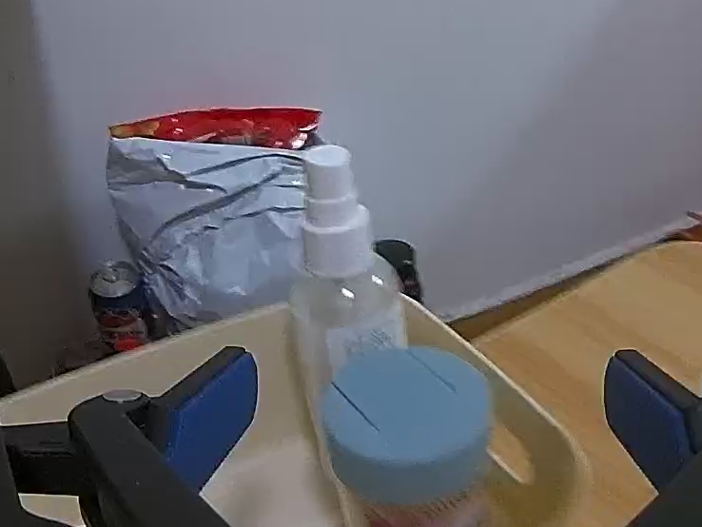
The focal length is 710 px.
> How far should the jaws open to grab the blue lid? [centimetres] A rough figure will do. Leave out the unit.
5
